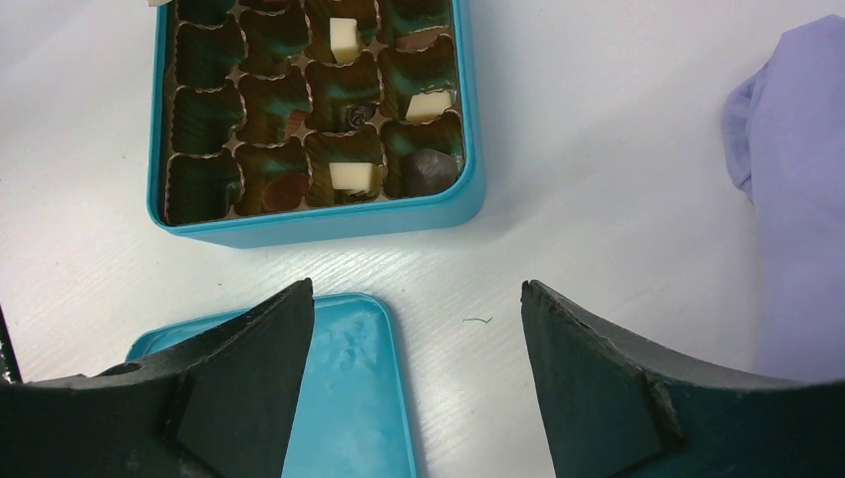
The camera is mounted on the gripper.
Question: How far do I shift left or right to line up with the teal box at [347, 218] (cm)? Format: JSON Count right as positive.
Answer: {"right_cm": -3.6}

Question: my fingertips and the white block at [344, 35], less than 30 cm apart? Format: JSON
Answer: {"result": true}

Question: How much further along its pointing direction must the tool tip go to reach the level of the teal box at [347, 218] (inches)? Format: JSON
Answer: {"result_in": 2.6}

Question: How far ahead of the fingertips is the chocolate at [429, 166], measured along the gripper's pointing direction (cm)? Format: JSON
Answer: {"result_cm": 10.2}

